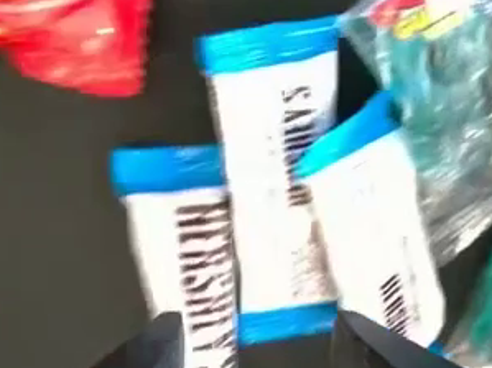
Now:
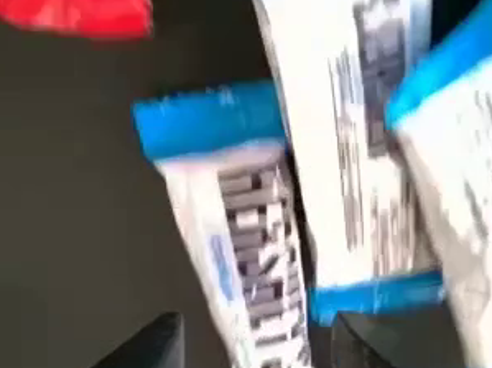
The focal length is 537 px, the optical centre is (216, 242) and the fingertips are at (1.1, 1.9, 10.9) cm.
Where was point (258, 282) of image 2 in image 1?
[196, 296]
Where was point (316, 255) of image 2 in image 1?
[244, 282]
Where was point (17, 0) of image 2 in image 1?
[40, 61]
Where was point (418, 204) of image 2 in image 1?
[322, 245]
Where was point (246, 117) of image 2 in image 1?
[196, 168]
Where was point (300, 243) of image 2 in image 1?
[233, 270]
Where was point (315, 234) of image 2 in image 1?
[244, 264]
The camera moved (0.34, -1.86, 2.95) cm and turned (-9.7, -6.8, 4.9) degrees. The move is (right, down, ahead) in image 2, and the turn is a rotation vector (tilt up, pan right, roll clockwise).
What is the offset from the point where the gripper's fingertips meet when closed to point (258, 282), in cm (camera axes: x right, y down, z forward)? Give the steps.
In image 1: (196, 296)
Lens distortion: small
Without the rotation = (196, 296) rotated by (9.7, 6.8, -4.9) degrees = (261, 204)
Disparity in y = 204 - 282 = -78 px
Pixels from centre = 204 - 242 = -38 px
Depth = (focal length * move down - pixels from centre * move ahead) / disparity = (537 * (-1.86) - (-38) * 2.95) / (-78) = (-998.82 - (-112.1)) / (-78) = -886.72 / (-78) = 11.4 cm
Right of the camera = (x - centre x) * depth / focal length = (258 - 216) * 11.4 / 537 = 0.9 cm
Down from the camera = (y - centre y) * depth / focal length = (282 - 242) * 11.4 / 537 = 0.8 cm
From the fingertips = (right, down, depth) - fingertips = (0.9, 0.8, 11.4) - (1.1, 1.9, 10.9) = (-0.2, -1.1, 0.5) cm
Would closing now pinch that exact spot? maybe
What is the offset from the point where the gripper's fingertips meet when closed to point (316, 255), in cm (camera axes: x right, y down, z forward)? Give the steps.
In image 1: (244, 282)
Lens distortion: small
Without the rotation = (244, 282) rotated by (9.7, 6.8, -4.9) degrees = (308, 185)
Disparity in y = 185 - 255 = -70 px
Pixels from centre = 185 - 242 = -57 px
Depth = (focal length * move down - pixels from centre * move ahead) / disparity = (537 * (-1.86) - (-57) * 2.95) / (-70) = (-998.82 - (-168.15)) / (-70) = -830.67 / (-70) = 11.9 cm
Right of the camera = (x - centre x) * depth / focal length = (316 - 216) * 11.9 / 537 = 2.2 cm
Down from the camera = (y - centre y) * depth / focal length = (255 - 242) * 11.9 / 537 = 0.3 cm
From the fingertips = (right, down, depth) - fingertips = (2.2, 0.3, 11.9) - (1.1, 1.9, 10.9) = (1.1, -1.6, 1.0) cm
Would closing now pinch that exact spot? maybe
